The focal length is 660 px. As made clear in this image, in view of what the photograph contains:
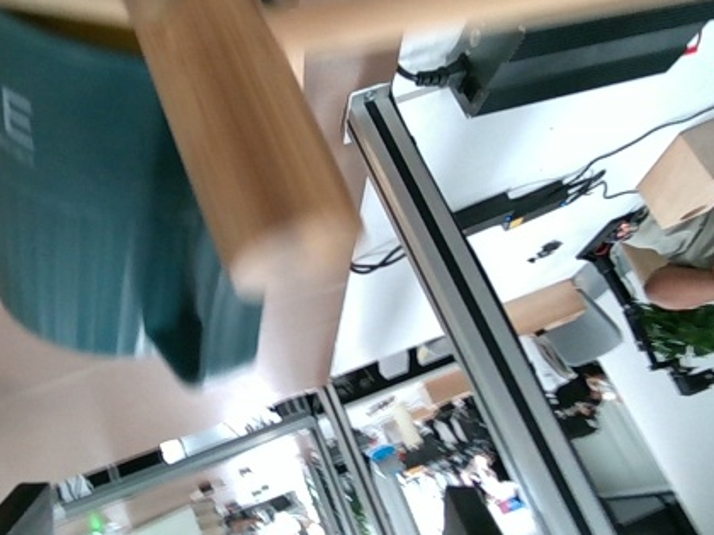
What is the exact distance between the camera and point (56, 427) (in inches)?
45.24

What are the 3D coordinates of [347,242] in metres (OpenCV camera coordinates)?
(-0.002, -0.004, 0.110)

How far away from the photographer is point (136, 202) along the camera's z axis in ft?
0.488

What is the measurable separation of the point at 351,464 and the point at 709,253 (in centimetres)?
99.8

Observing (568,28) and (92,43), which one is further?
(568,28)

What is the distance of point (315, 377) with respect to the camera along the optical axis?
162.7cm

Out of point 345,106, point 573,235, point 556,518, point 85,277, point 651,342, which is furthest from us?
point 651,342

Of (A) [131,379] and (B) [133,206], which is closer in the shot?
(B) [133,206]

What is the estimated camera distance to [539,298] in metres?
1.773

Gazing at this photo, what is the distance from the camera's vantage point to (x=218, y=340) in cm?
16.8

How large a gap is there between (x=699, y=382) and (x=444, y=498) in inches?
57.65

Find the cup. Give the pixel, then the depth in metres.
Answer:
[70,225], 0.153 metres

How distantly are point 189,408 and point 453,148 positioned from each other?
913mm

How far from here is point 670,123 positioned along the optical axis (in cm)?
102.8

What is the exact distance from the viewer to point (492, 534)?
0.129 metres

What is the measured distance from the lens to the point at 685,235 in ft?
5.549

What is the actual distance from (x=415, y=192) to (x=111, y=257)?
1.429ft

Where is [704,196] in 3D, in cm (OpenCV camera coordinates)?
(56.1, -11.6, 112.9)
